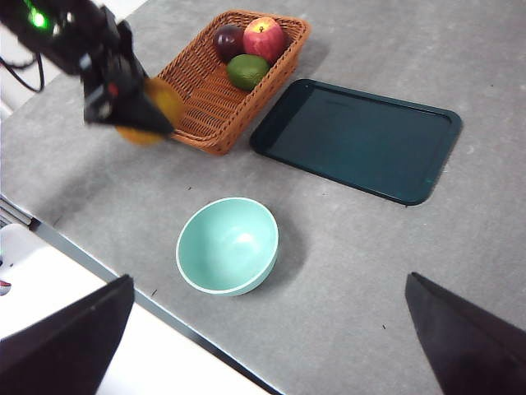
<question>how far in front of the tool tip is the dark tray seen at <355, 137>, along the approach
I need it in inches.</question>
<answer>16.4 in more.</answer>
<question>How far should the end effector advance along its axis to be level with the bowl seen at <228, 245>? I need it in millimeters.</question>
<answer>Approximately 310 mm.</answer>
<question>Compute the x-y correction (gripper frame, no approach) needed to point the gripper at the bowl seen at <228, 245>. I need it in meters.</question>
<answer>The sideways and vertical offset from the gripper's axis to the bowl seen at <228, 245> is 0.053 m to the left and 0.155 m down.</answer>
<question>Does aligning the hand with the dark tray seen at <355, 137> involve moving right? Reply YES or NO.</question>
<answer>YES</answer>
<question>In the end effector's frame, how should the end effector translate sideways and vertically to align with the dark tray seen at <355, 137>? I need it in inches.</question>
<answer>Go 4.8 in to the right and 1.6 in down.</answer>
